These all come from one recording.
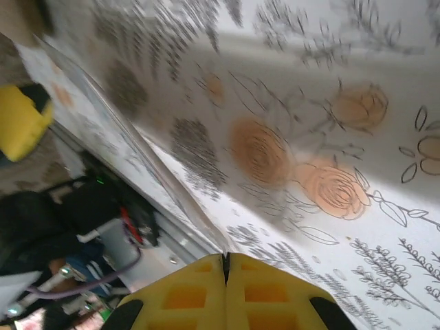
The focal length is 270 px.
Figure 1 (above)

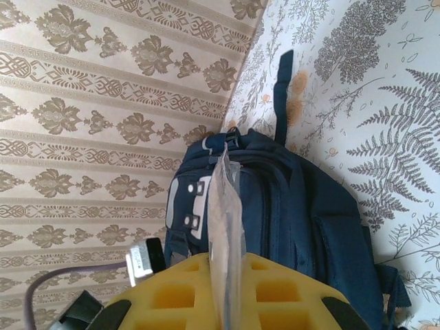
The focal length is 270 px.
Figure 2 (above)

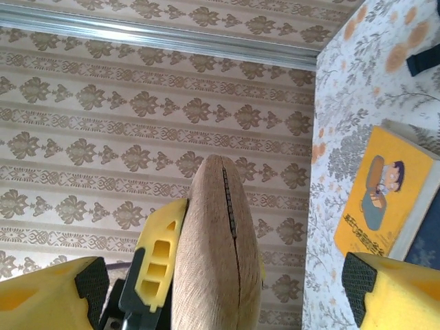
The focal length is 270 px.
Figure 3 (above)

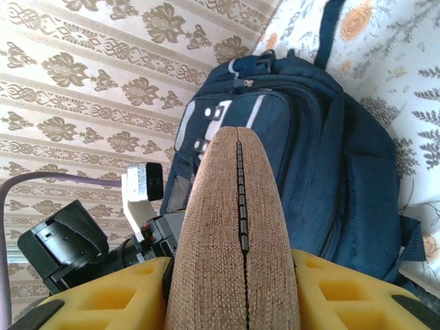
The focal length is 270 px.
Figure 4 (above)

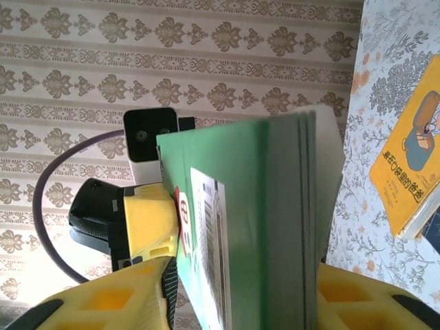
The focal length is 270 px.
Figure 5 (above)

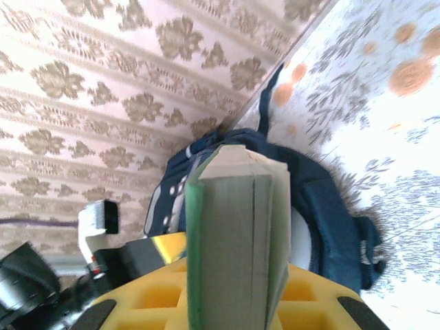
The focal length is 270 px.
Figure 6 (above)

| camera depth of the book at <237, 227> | 4.9 centimeters |
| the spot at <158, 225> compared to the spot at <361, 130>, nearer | The spot at <361, 130> |
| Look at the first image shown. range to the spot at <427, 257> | 9.9 centimeters |
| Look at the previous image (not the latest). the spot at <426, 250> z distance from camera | 35.2 centimeters |
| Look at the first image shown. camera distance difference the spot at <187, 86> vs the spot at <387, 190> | 5.8 centimeters |
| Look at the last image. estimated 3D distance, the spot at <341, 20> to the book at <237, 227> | 41.1 centimeters |
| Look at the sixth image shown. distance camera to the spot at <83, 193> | 62.4 centimeters |
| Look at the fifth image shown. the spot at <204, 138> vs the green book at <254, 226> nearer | The green book at <254, 226> |
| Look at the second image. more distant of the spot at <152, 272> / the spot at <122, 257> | The spot at <122, 257> |
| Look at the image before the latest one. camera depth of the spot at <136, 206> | 14.4 centimeters |
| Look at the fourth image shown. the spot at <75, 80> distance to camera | 49.5 centimeters |
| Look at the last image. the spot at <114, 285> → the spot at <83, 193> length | 41.2 centimeters |
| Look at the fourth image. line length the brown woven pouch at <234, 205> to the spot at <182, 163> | 45.1 centimeters |
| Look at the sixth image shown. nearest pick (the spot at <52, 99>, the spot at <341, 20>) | The spot at <341, 20> |
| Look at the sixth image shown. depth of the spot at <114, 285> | 27.6 centimeters |
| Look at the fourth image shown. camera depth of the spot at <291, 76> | 30.8 centimeters |
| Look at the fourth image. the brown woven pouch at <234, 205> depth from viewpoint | 8.1 centimeters |
